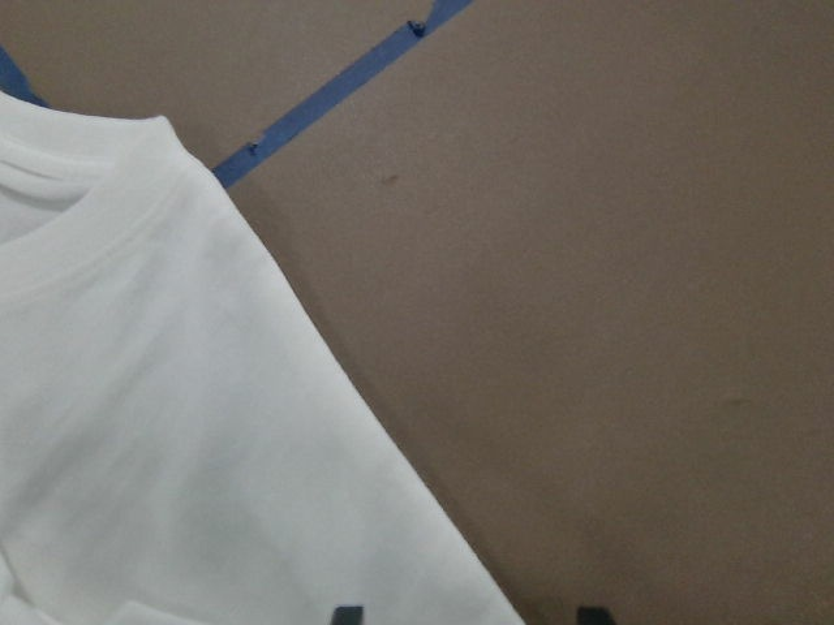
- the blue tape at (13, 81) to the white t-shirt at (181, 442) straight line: 16.8 centimetres.
